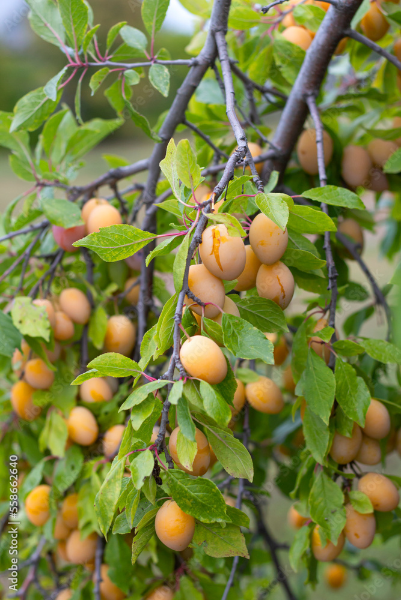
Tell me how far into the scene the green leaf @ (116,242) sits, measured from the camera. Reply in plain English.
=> The camera is 44.9 centimetres from the green leaf @ (116,242).
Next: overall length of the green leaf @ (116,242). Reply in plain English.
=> I make the green leaf @ (116,242) about 5.2 centimetres.
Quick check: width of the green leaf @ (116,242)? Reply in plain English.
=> 2.2 centimetres wide.
